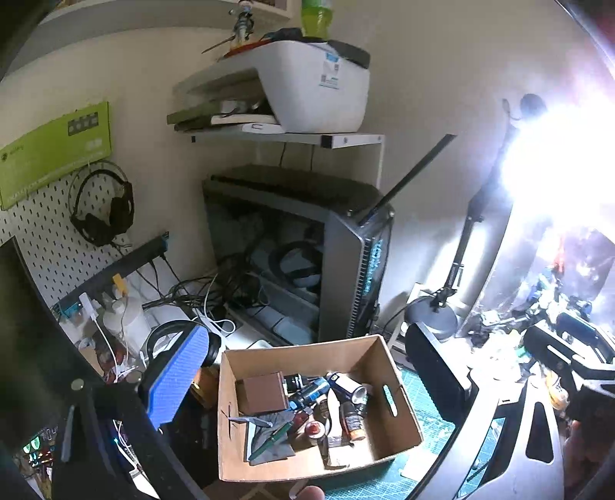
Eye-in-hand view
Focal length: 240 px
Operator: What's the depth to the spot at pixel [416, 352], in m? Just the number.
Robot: 0.090
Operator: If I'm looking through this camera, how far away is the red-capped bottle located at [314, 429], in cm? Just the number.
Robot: 34.2
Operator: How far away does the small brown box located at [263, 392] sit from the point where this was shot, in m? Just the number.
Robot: 0.438
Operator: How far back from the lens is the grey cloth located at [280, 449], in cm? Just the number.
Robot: 35.8
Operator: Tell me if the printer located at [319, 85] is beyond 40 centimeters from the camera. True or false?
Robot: false
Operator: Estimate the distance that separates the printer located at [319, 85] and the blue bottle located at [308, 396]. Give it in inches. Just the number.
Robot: 23.2
